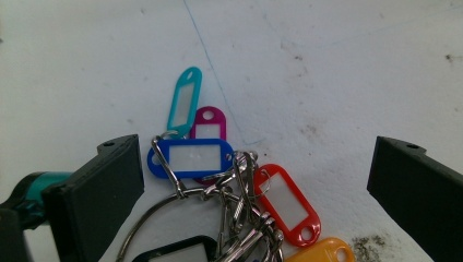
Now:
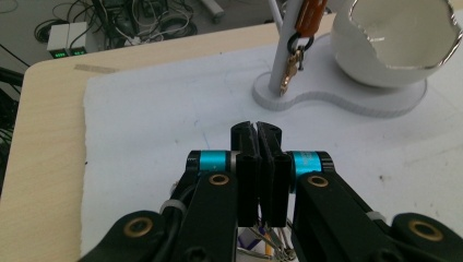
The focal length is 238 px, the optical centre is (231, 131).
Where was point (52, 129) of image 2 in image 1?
out of view
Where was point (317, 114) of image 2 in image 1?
out of view
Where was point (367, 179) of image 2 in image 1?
[427, 59]
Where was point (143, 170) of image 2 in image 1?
[92, 51]
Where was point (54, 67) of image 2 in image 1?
out of view
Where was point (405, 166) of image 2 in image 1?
out of view
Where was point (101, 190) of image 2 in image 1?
[26, 79]
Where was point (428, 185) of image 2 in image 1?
out of view
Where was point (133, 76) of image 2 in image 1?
out of view
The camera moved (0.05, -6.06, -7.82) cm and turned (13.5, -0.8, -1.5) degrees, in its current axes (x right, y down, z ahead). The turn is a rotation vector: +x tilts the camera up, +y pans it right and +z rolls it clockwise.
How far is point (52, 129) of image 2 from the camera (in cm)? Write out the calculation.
Same point in image 1: out of view, so can't triangulate
Depth by eye ≈ 29.8 cm
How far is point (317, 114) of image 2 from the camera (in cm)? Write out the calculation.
Same point in image 1: out of view, so can't triangulate
Depth by eye ≈ 30.5 cm
